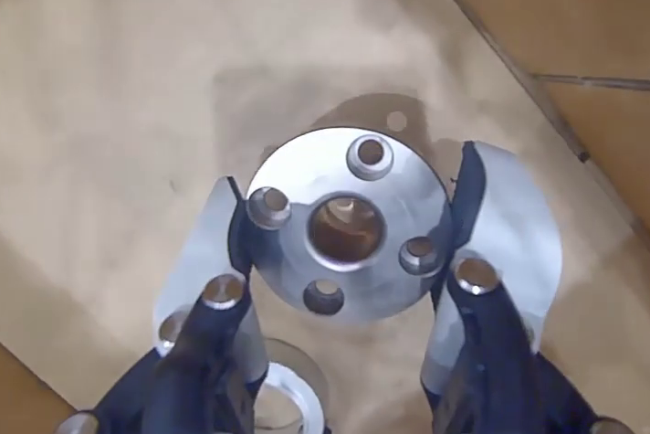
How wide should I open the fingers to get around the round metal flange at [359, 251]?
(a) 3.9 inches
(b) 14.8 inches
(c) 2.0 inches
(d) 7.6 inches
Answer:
(c) 2.0 inches
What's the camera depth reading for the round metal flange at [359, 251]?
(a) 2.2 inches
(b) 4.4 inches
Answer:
(b) 4.4 inches
